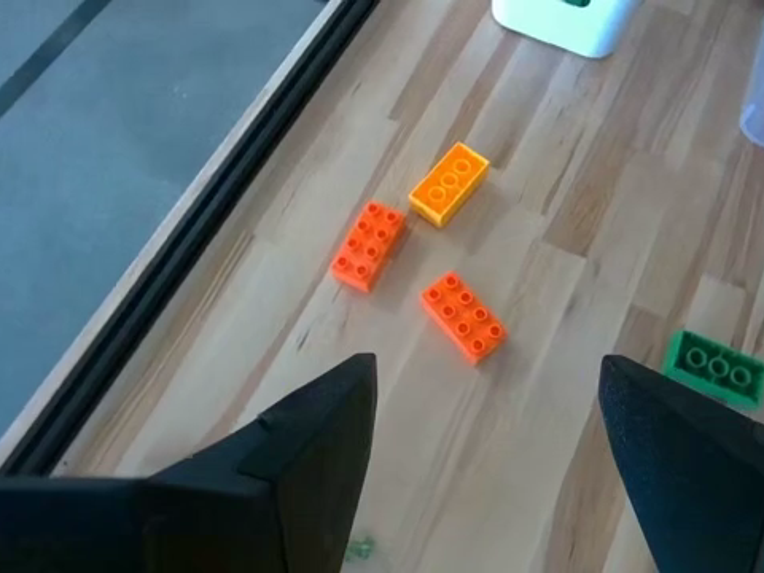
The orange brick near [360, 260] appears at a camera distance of three hundred eighty-five millimetres.
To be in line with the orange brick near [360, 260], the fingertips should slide seventy-eight millimetres to the left.
